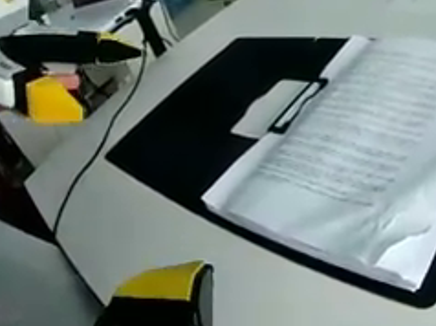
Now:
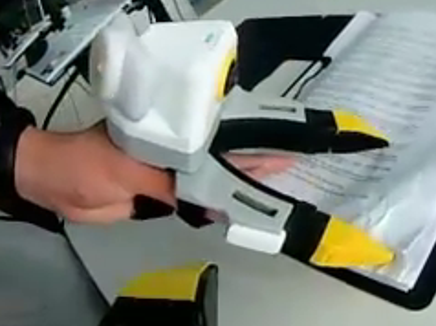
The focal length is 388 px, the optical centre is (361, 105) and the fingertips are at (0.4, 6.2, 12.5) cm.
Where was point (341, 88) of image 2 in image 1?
[341, 107]
